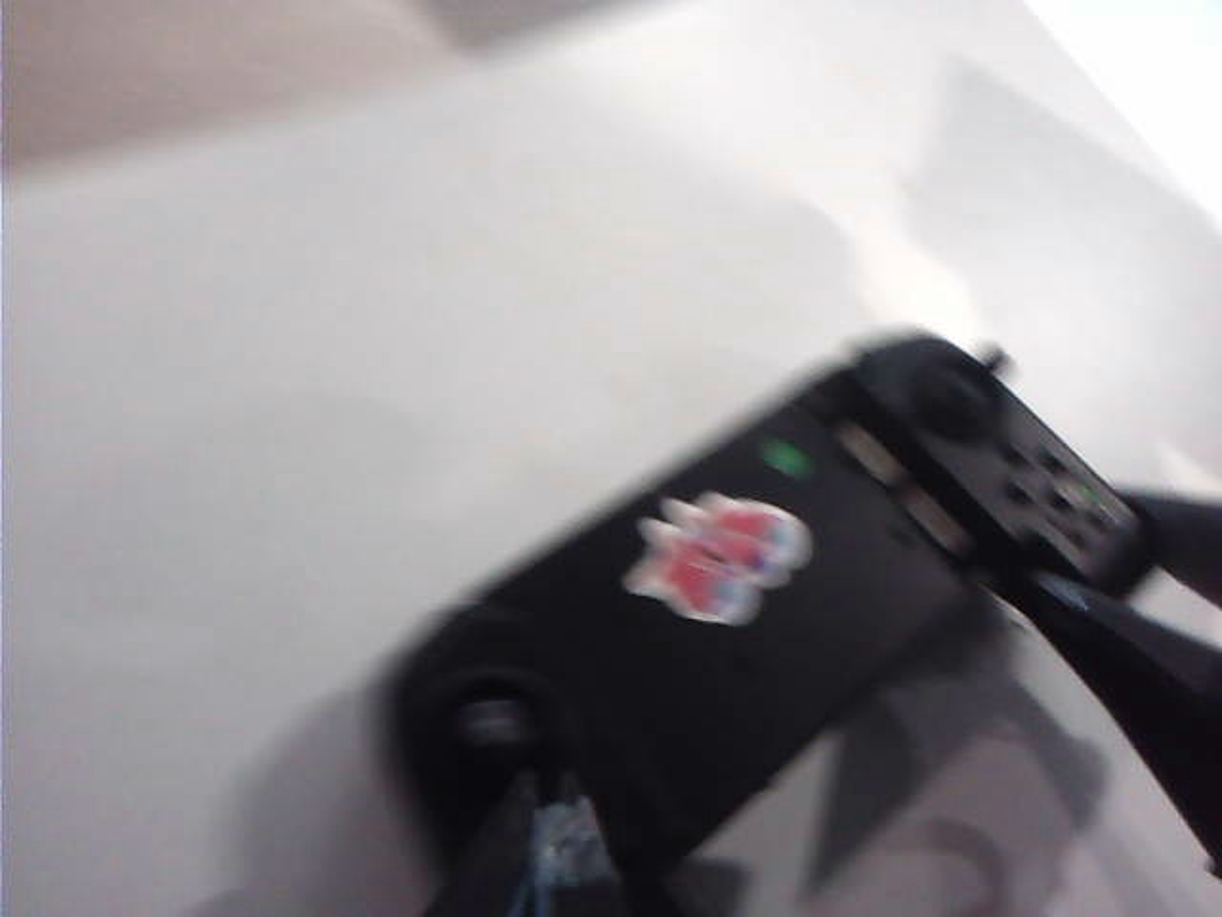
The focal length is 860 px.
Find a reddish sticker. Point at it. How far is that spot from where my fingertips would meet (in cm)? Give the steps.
Where the fingertips would meet: at (542, 808), depth ≈ 9.5 cm
Reddish sticker: at (718, 549), depth ≈ 23.8 cm
Ahead = object depth - fingertip depth = 23.8 - 9.5 = 14.3 cm
Right of the fingertips ≈ 3.4 cm
Down from the fingertips ≈ -1.4 cm
Distance = sqrt(ahead^2 + right^2 + down^2) = sqrt(14.3^2 + 3.4^2 + (-1.4)^2) = 14.8 cm
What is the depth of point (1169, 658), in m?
0.211
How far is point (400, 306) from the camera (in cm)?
26.8
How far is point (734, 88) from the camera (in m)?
0.350
